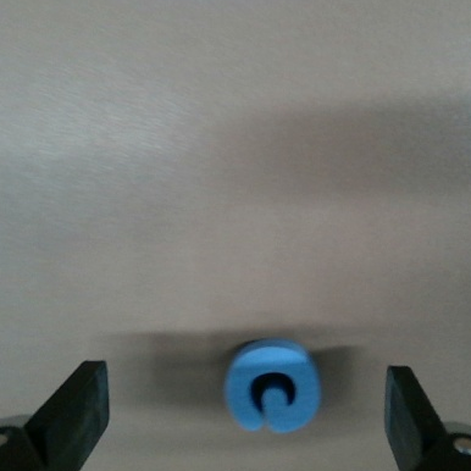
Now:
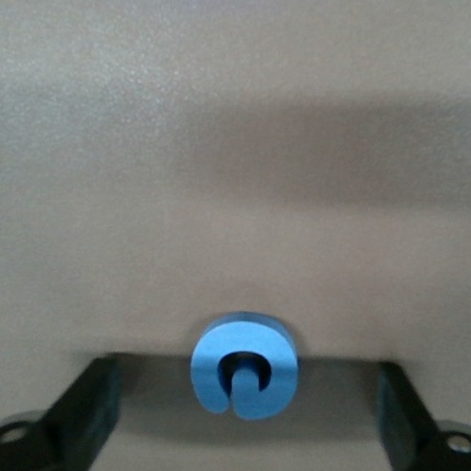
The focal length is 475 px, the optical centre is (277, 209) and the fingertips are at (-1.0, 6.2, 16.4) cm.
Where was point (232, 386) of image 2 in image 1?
[263, 405]
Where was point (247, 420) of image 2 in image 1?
[279, 433]
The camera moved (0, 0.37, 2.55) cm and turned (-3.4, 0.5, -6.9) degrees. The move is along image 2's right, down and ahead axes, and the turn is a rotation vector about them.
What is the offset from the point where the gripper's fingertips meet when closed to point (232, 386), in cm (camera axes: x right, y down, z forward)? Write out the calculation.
Match in image 1: (263, 405)
Lens distortion: small
With the camera's turn undone = (263, 405) rotated by (3.4, -0.5, 6.9) degrees = (238, 370)
Shift in y = 370 - 386 = -16 px
Pixels from centre = 370 - 209 = 161 px
Depth = (focal length * move down - pixels from centre * move ahead) / shift = (475 * 0.37 - 161 * 2.55) / (-16) = (175.75 - 410.55) / (-16) = -234.8 / (-16) = 14.7 cm
Right of the camera = (x - centre x) * depth / focal length = (232 - 277) * 14.7 / 475 = -1.4 cm
Down from the camera = (y - centre y) * depth / focal length = (386 - 209) * 14.7 / 475 = 5.5 cm
From the fingertips = (right, down, depth) - fingertips = (-1.4, 5.5, 14.7) - (-1.0, 6.2, 16.4) = (-0.4, -0.7, -1.7) cm
Between the fingers? yes
